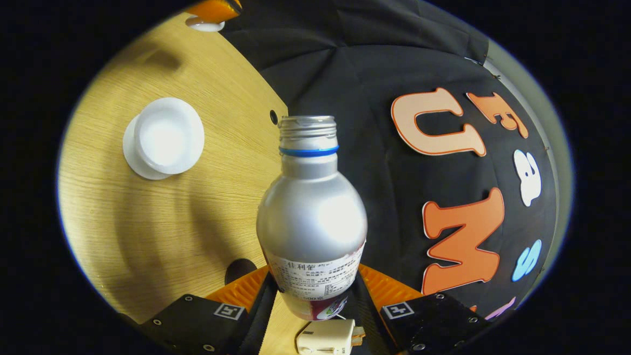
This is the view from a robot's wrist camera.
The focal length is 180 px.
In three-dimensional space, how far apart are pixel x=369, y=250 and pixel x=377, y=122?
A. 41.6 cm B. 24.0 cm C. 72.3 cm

A.

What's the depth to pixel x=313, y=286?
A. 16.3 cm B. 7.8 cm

B.

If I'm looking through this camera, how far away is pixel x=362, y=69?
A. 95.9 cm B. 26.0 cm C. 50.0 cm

C.

